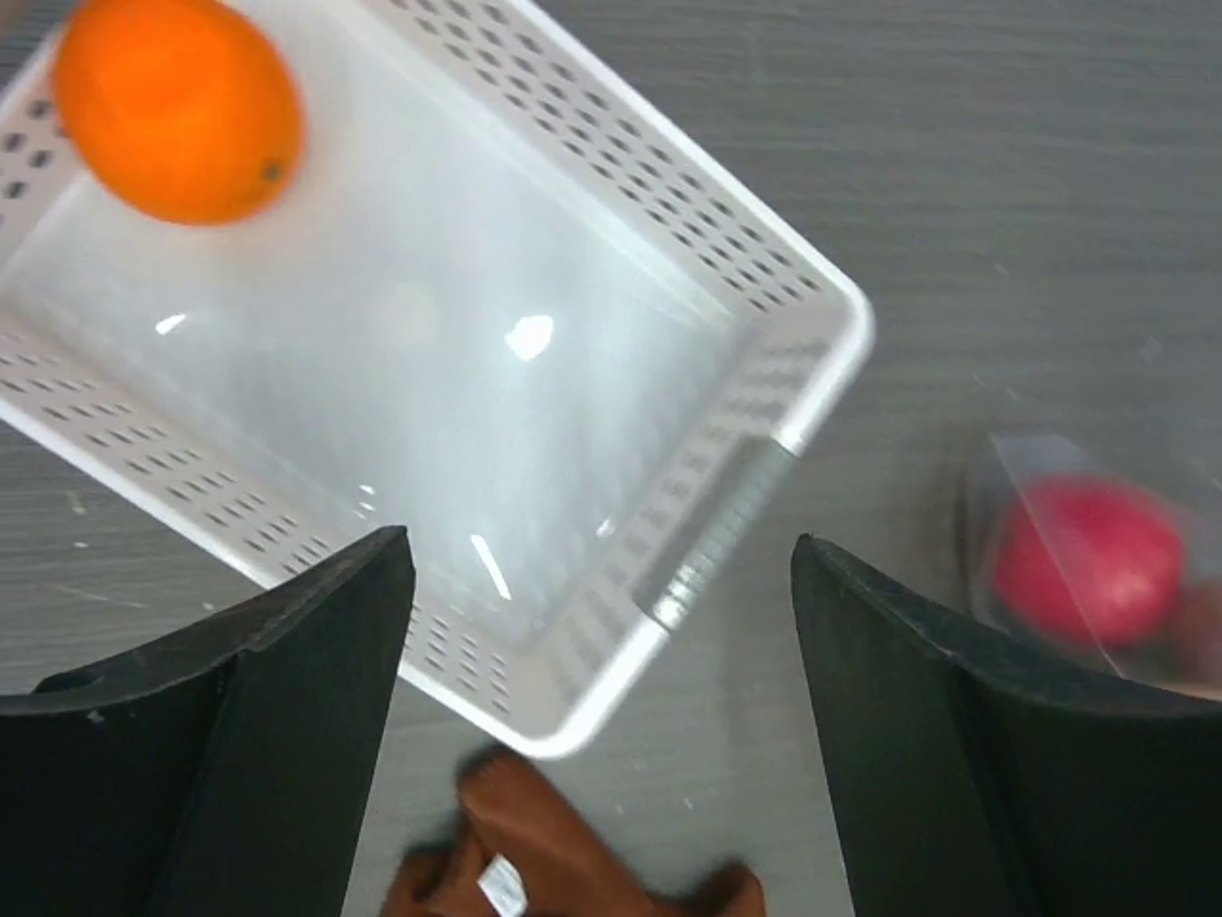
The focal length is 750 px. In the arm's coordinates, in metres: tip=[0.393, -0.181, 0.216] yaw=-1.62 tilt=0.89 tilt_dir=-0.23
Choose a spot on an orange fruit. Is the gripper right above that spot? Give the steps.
Orange fruit: pixel (176, 96)
Where the gripper would land: (513, 493)
Gap right in the picture ≈ -0.117 m
Gap up in the picture ≈ 0.133 m
Picture right, in the arm's axes = (cos(yaw), sin(yaw)) = (cos(-1.62), sin(-1.62)) = (-0.049, -0.999)
Picture up, in the arm's axes = (-sin(yaw), cos(yaw)) = (0.999, -0.049)
Move = gap right × picture right + gap up × picture up = -0.117 × (-0.049, -0.999) + 0.133 × (0.999, -0.049) = (0.139, 0.110) m
New position = tip + move = (0.393, -0.181) + (0.139, 0.110) = (0.532, -0.071) m
Length of the move = √(0.139² + 0.110²) = 0.177 m
Lined up (within 0.02 m)? 0.177 ≥ 0.02, so no
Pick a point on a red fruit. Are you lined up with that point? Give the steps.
Red fruit: pixel (1089, 568)
Where the gripper would land: (513, 493)
Gap right in the picture ≈ 0.240 m
Gap up in the picture ≈ -0.029 m
Picture right, in the arm's axes = (cos(yaw), sin(yaw)) = (cos(-1.62), sin(-1.62)) = (-0.049, -0.999)
Picture up, in the arm's axes = (-sin(yaw), cos(yaw)) = (0.999, -0.049)
Move = gap right × picture right + gap up × picture up = 0.240 × (-0.049, -0.999) + (-0.029) × (0.999, -0.049) = (-0.041, -0.238) m
New position = tip + move = (0.393, -0.181) + (-0.041, -0.238) = (0.352, -0.419) m
Length of the move = √((-0.041)² + (-0.238)²) = 0.242 m
Lined up (within 0.02 m)? 0.242 ≥ 0.02, so no
